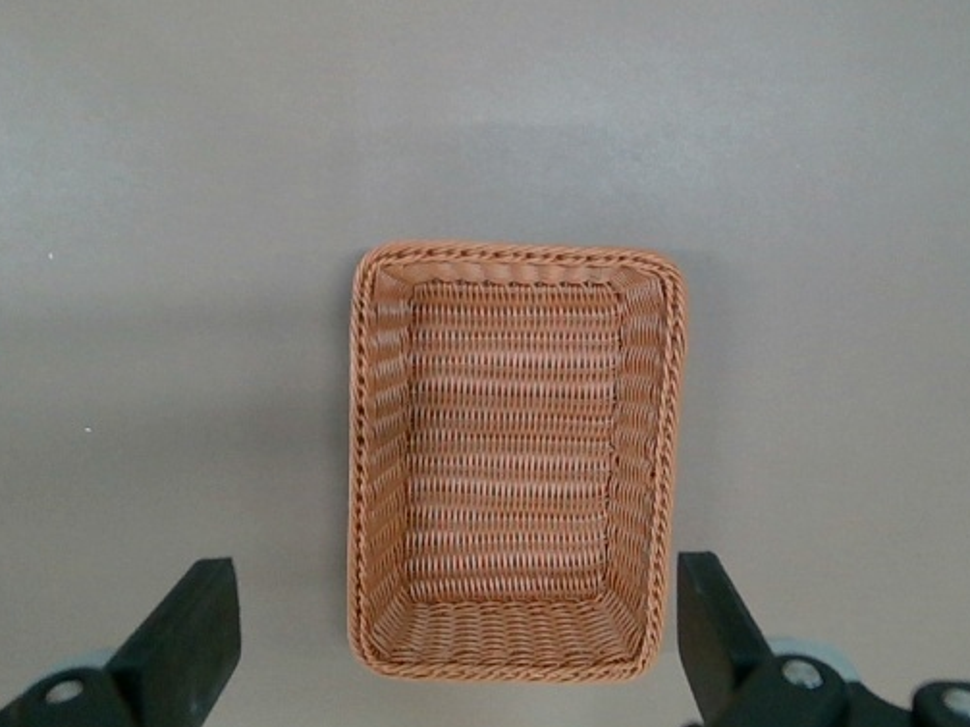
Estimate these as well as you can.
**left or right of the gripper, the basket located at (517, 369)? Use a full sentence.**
In the photo, the basket is found to the right of the gripper.

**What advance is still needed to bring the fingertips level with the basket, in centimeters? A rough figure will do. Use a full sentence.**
The fingertips would come level with the basket after a forward move of 44 centimetres.

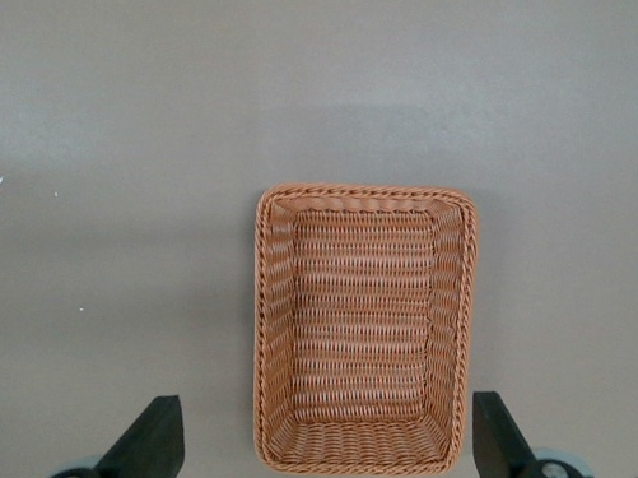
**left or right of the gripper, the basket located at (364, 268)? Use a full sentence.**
In the photo, the basket is found to the right of the gripper.

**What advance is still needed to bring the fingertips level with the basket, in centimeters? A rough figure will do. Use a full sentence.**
The fingertips would come level with the basket after a forward move of 44 centimetres.

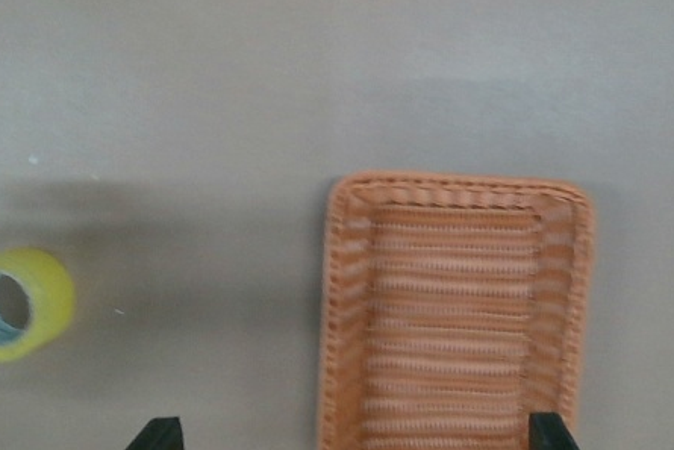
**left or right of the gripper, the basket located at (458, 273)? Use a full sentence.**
In the photo, the basket is found to the right of the gripper.

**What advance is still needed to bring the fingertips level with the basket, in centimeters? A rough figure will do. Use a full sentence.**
The fingertips would come level with the basket after a forward move of 43 centimetres.

